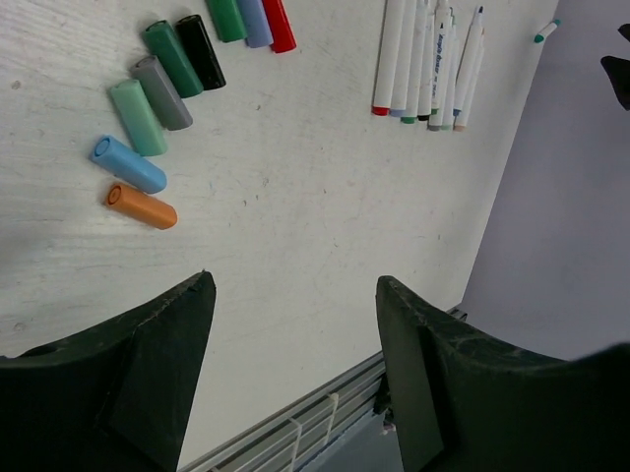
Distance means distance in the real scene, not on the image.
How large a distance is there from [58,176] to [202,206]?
72mm

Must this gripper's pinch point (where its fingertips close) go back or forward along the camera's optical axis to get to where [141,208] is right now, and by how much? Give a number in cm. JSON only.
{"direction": "forward", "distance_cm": 2.1}

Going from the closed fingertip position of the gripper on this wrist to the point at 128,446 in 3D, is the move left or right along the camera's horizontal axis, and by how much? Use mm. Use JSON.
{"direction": "left", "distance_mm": 33}

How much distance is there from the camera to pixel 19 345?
0.16 meters

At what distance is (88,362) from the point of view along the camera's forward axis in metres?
0.07

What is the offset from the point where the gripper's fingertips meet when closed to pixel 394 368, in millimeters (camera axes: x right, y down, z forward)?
(32, 22, -32)

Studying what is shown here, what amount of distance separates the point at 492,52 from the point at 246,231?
0.44 metres

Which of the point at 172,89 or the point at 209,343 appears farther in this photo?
the point at 209,343

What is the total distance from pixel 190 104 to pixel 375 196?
0.21 m

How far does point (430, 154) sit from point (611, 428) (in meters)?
0.42

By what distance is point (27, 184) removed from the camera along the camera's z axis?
143 millimetres

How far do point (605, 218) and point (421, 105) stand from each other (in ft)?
1.81

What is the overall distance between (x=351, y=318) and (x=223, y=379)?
173mm

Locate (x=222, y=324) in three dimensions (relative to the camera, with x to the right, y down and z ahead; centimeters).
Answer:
(-5.5, 5.5, 25.2)

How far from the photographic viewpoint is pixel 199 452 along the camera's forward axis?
27.6 cm

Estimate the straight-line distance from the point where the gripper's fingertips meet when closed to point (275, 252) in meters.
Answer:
0.12

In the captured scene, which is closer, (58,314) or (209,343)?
(58,314)

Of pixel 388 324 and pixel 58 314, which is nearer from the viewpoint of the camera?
pixel 388 324

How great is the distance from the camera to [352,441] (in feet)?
1.76

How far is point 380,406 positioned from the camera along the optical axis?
0.57 meters

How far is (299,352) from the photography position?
0.34 meters

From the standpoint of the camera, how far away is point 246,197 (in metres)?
0.23

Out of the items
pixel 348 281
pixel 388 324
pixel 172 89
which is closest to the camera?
pixel 388 324

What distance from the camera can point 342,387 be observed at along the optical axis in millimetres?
452

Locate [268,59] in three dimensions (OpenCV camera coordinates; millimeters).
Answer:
(-22, -100, 212)

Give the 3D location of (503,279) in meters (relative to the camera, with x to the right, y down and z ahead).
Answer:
(0.408, 0.084, 0.801)

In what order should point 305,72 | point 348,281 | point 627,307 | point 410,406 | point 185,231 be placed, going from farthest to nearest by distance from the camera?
1. point 627,307
2. point 348,281
3. point 305,72
4. point 185,231
5. point 410,406
